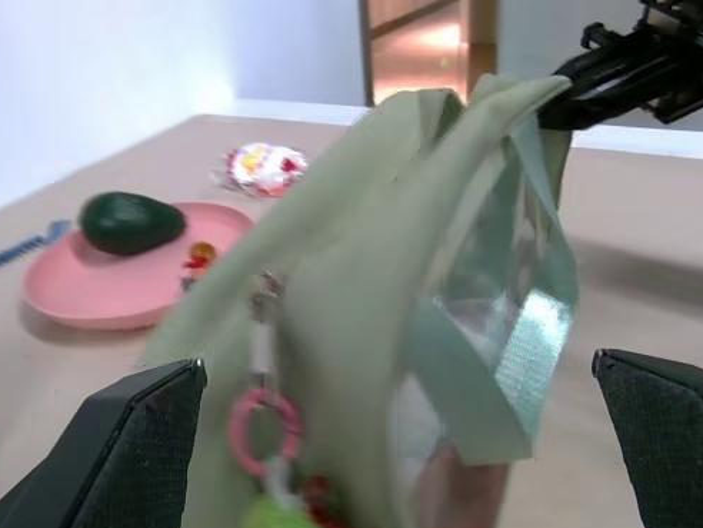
[request] Roughly how long would you say the dark avocado toy is?
[reply] roughly 3.2 inches
[request] Please compute the straight-line distance between the pink plate seen at (83,286) and the dark avocado toy seen at (120,222).
[reply] roughly 2.5 inches
[request] How wide do my fingers need to spread to hold the dark avocado toy?
[reply] roughly 2.1 inches
[request] Depth of the dark avocado toy from the viewer?
[reply] roughly 18.8 inches
